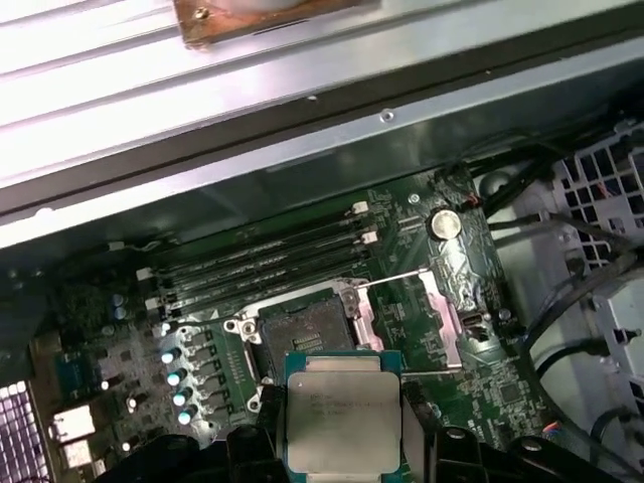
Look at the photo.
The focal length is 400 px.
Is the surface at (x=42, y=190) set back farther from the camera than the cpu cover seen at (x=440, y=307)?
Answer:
no
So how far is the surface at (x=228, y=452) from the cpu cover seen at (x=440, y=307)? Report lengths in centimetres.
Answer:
Somewhere around 15 cm.
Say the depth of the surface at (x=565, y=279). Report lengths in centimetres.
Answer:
It's about 29 cm away.
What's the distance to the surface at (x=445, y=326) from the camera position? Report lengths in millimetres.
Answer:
Estimated at 225 mm.
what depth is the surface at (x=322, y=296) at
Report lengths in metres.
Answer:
That's 0.27 m.
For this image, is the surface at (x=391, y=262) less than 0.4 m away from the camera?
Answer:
yes
